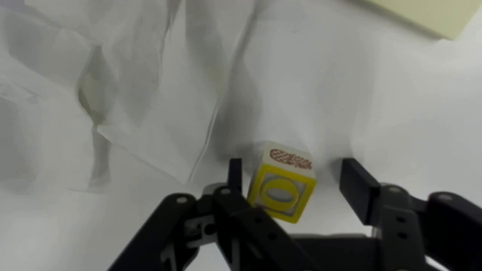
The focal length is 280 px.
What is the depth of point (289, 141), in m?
0.166
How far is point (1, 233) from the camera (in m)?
0.226
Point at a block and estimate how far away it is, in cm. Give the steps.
Location: (283, 181)
Edges: (255, 171), (311, 192)
Size in the image = sqrt((311 - 255)^2 + (192 - 171)^2) = 60 px
Actual size ≈ 3.1 cm
Distance = focal length * actual size / size in the image = 280 * 3.1 / 60 = 14.5 cm
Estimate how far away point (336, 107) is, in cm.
15.5
